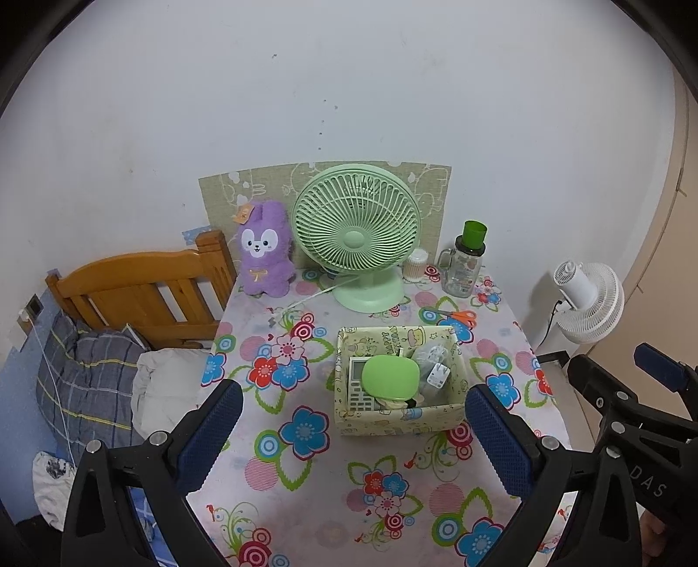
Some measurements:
If I'm looking through this camera, how far away is the green lid at (474, 235)?

20.4 in.

If I'm looking through this camera, how far away is the small swab jar at (413, 265)?

25.2 in.

If I'm looking through this camera, how far away is the green fan at (356, 238)?

16.4 in.

If I'm looking through this camera, how far away is the green oval case at (391, 377)?

16.1 in.

